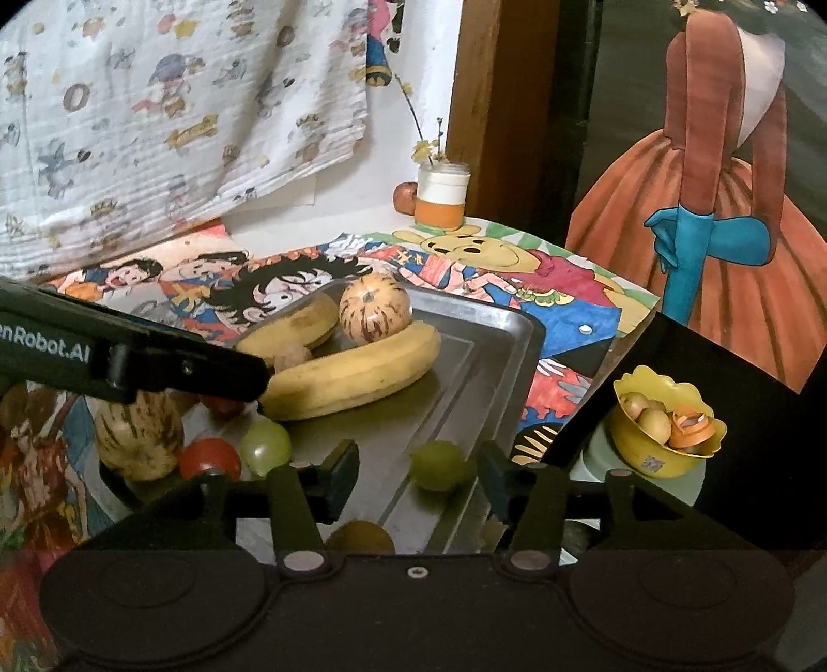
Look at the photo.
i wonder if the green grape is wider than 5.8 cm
No.

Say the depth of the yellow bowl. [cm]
49 cm.

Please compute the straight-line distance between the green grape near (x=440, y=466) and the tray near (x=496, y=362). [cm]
12 cm.

